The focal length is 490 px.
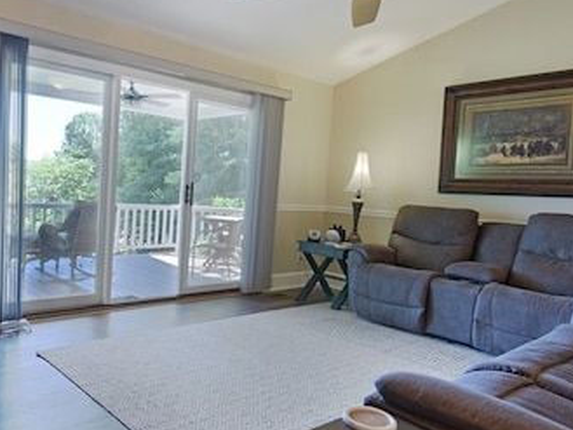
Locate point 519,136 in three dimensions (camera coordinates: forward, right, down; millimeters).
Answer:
(4412, 1818, -629)

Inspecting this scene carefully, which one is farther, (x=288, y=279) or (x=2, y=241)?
(x=288, y=279)

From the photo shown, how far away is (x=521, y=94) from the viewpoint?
4411 millimetres

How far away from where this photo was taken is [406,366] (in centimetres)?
316

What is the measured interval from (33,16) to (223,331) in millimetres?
2580

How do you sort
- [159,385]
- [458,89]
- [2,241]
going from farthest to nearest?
1. [458,89]
2. [2,241]
3. [159,385]

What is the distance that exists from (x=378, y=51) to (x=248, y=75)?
4.23 feet

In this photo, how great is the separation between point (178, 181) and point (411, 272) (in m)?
2.08

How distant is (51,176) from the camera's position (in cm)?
341

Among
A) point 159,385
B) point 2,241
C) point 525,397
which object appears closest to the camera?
point 525,397

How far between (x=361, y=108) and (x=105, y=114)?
2.79 meters

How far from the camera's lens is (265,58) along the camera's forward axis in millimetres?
4696

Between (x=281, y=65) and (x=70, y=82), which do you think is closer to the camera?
(x=70, y=82)

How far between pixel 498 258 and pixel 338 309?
1.29m

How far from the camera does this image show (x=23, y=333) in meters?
2.96

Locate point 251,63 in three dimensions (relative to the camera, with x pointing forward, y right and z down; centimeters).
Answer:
(473, -37, -145)

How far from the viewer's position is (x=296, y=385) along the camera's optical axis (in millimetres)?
2643

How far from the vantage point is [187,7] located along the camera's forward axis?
3.58m

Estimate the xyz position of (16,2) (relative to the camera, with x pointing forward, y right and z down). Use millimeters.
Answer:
(3035, -1831, -1449)

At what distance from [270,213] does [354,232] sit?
82 cm

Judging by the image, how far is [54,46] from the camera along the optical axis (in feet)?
10.4

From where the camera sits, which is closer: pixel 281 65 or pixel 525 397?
pixel 525 397

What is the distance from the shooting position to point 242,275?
488 cm
